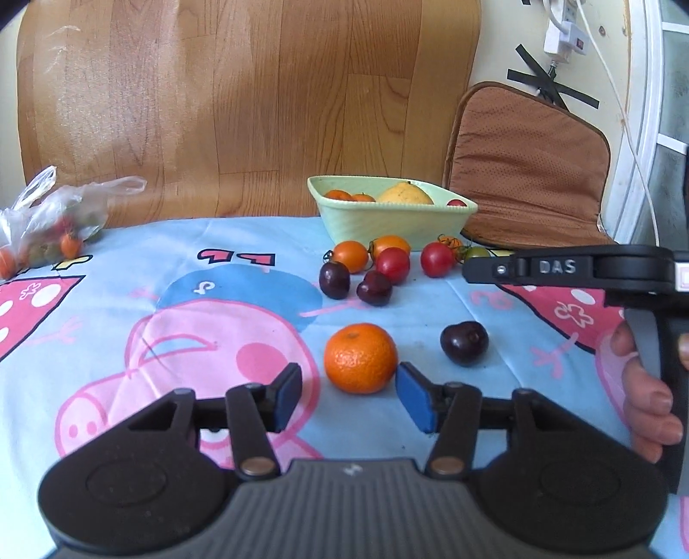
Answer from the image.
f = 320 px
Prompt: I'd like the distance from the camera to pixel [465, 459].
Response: ~0.061 m

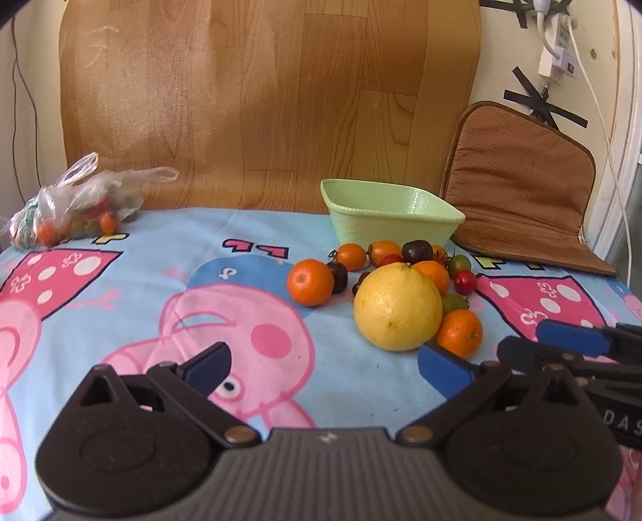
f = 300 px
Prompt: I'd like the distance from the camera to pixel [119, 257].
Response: ~0.287 m

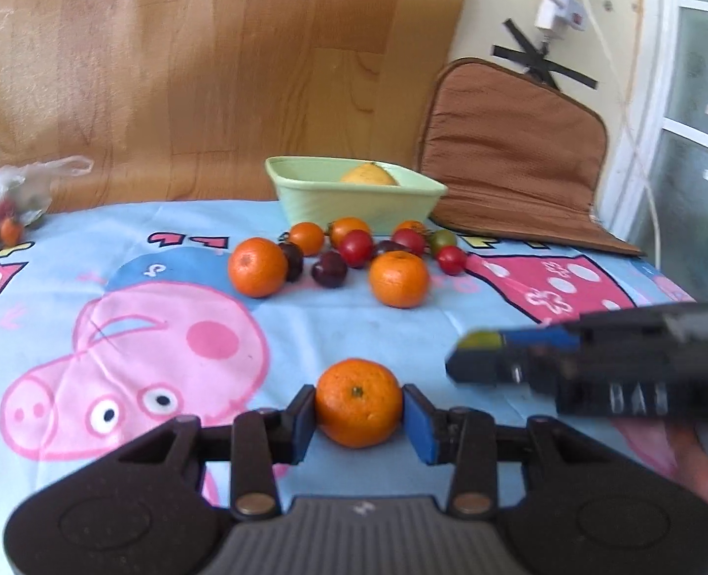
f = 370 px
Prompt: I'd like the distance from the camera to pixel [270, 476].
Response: ~0.068 m

